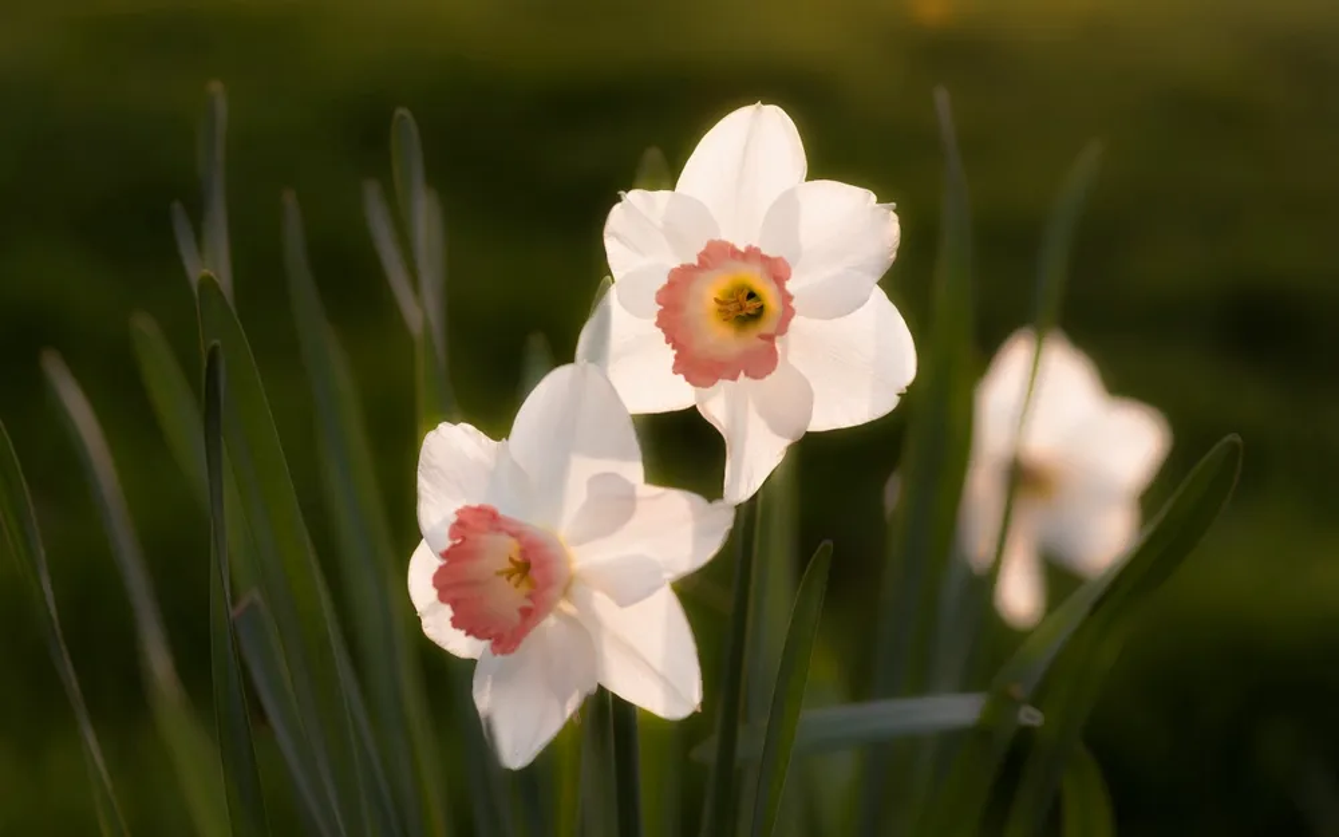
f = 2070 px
Query: Width of the backlit petal at <647, 528> please. Answer in inches.
Result: 1.1
Query: How wide must the gripper open to fit around the narrow green leaf at <871, 725> (inches)?
Result: 0.4
Query: Give me the width of the white daffodil flower at <754, 296>, please. Answer in inches.
Result: 3.3
Query: Estimate how far from the lens the backlit petal at <647, 528> is. Answer in inches.
Result: 19.6
Query: Using depth, how far is the backlit petal at <647, 528> from the narrow green leaf at <871, 725> (inches)?
Result: 4.3
Query: I want to know how far the white daffodil flower at <754, 296> is from the camera. Answer in inches.
Result: 21.4
Query: Please report the distance between the lens and the narrow green leaf at <871, 725>. Answer in inches.
Result: 22.4
